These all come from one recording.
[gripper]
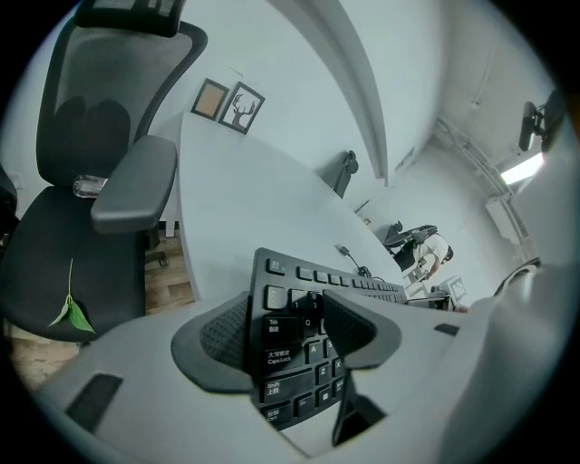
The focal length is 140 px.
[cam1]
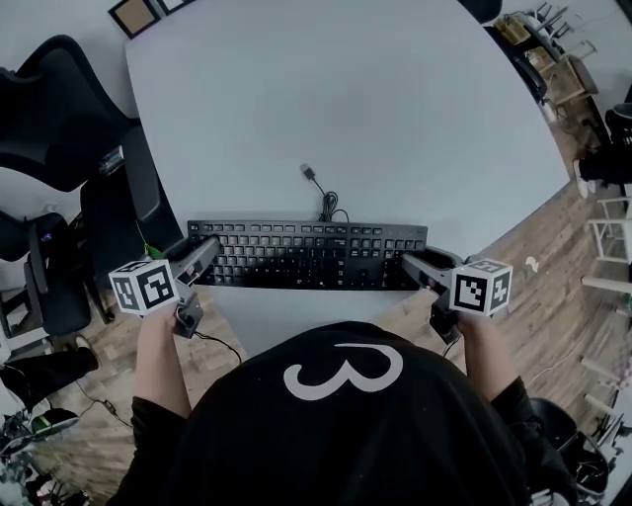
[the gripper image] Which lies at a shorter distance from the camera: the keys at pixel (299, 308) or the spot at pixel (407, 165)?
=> the keys at pixel (299, 308)
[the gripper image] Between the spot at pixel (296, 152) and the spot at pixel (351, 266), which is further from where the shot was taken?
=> the spot at pixel (296, 152)
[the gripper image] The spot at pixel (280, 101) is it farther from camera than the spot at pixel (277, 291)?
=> yes
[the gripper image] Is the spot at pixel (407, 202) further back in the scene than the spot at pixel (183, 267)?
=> yes
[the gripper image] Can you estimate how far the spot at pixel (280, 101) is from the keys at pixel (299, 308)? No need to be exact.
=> 818 millimeters
